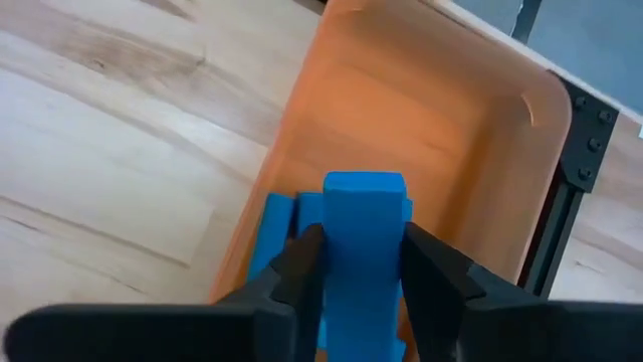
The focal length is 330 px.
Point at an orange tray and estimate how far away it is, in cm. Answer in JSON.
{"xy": [441, 111], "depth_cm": 21.6}
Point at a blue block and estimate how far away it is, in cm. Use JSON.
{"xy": [364, 241], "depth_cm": 9.9}
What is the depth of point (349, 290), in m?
0.10
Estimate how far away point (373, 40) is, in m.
0.20
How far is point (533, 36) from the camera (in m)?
0.23
